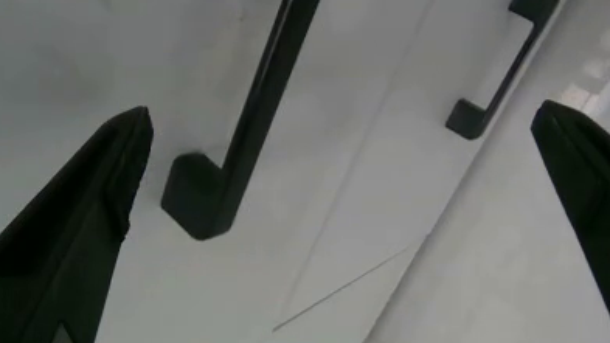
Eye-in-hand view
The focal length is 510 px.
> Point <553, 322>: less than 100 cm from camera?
Yes.
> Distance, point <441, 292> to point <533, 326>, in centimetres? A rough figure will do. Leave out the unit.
10
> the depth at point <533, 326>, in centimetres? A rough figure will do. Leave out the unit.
54
